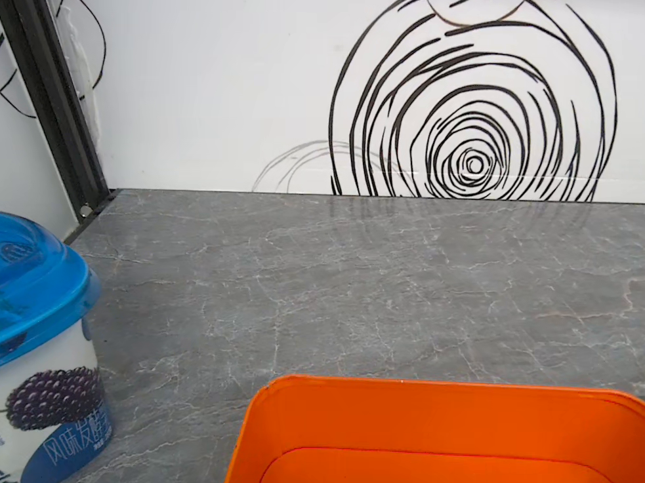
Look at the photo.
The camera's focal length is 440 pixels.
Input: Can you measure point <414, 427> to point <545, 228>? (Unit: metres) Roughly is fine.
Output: 0.28 metres
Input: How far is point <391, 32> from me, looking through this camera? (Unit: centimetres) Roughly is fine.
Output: 44 centimetres
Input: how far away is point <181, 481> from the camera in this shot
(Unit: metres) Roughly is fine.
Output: 0.23 metres
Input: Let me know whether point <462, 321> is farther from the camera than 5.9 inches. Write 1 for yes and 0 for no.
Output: 1
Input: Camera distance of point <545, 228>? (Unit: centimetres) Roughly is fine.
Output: 41 centimetres
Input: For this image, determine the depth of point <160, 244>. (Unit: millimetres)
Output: 405 millimetres
